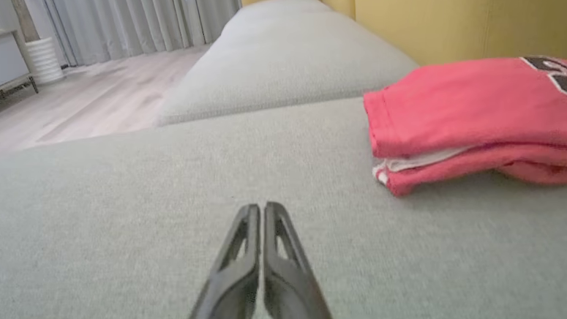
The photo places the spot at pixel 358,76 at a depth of 0.68 meters.
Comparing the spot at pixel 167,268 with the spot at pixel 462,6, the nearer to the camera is the spot at pixel 167,268.
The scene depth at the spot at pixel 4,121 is 2.13 meters.
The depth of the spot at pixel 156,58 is 3.33 meters.
